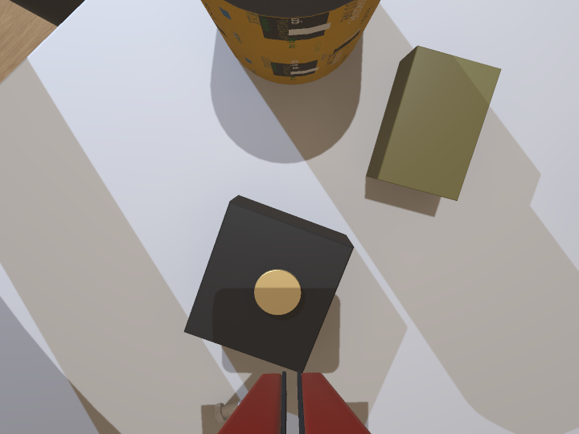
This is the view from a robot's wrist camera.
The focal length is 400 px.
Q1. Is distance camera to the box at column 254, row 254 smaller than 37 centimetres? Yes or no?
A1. Yes

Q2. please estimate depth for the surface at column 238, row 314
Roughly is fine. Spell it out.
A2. Twenty centimetres

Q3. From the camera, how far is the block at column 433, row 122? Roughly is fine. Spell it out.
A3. Eighteen centimetres

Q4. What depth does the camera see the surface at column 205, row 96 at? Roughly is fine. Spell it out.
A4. Twenty-one centimetres

